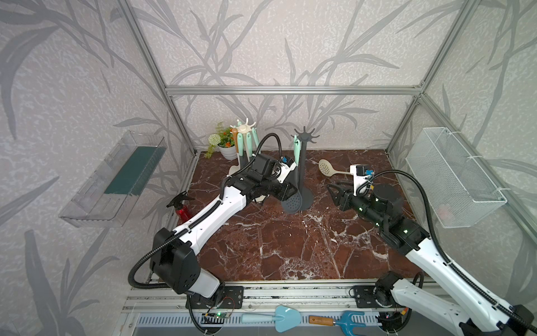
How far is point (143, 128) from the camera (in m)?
0.848
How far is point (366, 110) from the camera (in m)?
1.068
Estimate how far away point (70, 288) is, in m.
0.554
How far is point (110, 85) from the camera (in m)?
0.686
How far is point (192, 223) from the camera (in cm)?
46.0
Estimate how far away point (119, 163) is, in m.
0.722
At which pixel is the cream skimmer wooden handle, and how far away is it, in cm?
(235, 130), 72.7 cm
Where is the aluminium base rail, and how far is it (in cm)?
(308, 295), 76.4 cm
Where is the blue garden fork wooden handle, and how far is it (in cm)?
(346, 315), 69.9 cm
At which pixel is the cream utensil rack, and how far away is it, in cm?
(245, 128), 74.3 cm
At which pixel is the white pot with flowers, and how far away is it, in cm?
(226, 149), 109.7 cm
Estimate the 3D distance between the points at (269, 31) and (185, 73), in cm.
41.3
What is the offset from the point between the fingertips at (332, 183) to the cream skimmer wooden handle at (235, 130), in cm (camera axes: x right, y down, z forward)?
-33.6, -18.4, 2.4
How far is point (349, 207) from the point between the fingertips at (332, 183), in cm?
10.3
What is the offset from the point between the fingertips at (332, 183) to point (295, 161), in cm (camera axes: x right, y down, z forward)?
-12.4, -7.5, 3.1
